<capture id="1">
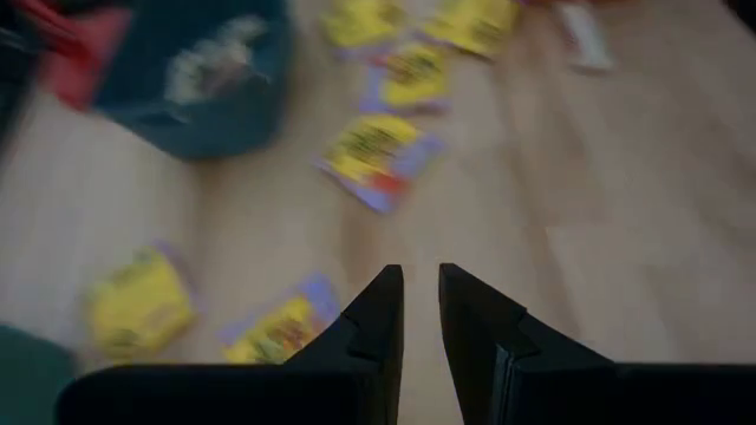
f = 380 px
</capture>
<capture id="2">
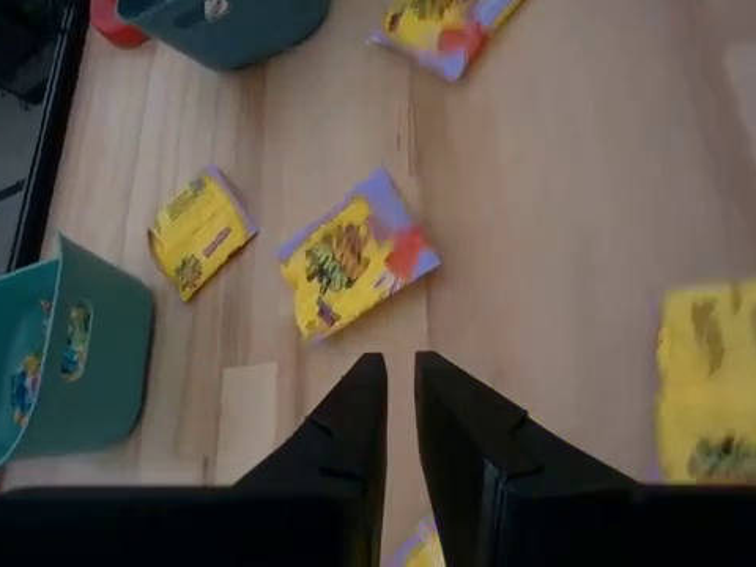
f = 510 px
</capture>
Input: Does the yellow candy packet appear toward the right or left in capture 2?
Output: Left
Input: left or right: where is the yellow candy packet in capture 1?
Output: Left
